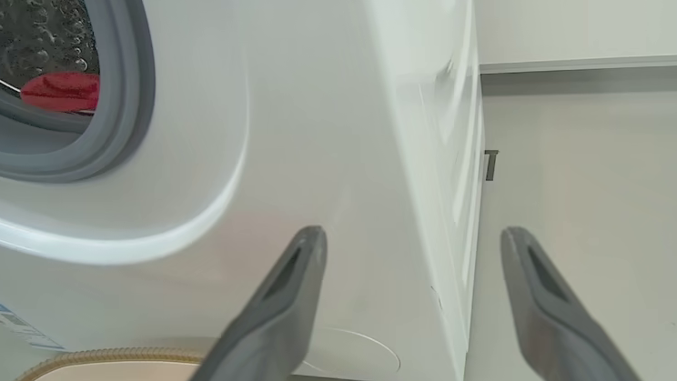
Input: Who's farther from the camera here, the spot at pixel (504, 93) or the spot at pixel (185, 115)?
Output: the spot at pixel (504, 93)
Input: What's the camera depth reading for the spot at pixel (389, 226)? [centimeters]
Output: 27.5 cm
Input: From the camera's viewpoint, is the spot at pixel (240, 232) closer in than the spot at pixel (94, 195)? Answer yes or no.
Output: yes
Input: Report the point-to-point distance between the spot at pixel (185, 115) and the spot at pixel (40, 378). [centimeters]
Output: 31.6 cm
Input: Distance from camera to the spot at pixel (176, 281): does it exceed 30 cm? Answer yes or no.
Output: yes
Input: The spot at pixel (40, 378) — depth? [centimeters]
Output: 42.9 cm
